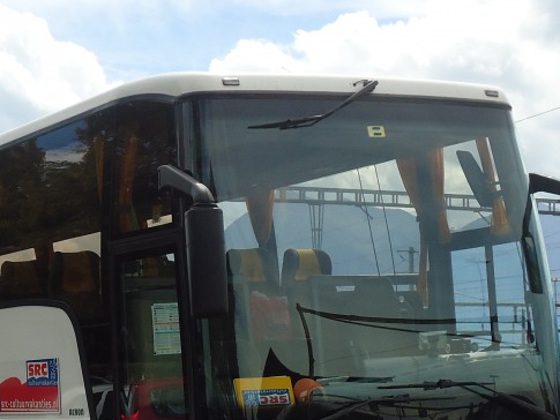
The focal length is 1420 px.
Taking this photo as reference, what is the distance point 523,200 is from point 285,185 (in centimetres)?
161

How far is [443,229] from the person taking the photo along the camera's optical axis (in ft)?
27.3

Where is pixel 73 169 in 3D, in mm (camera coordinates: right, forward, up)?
(-1308, 8985, 263)

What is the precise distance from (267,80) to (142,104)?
735 mm

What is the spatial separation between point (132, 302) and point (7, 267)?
1839mm

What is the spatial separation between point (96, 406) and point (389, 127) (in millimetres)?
2406

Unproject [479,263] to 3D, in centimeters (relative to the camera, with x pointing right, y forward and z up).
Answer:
(115, 834, -31)

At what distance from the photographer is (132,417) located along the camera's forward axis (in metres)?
8.14

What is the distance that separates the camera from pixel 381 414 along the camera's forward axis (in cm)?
779

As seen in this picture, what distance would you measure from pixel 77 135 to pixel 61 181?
0.35 meters

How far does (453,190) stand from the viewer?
8505 millimetres

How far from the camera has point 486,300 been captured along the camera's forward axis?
27.1 feet

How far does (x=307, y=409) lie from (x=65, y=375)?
2.01m

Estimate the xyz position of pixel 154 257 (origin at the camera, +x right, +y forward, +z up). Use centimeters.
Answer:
(-71, 806, -27)

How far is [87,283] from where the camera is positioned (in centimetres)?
865

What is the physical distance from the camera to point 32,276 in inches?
368

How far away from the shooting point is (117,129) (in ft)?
27.8

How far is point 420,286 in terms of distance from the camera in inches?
318
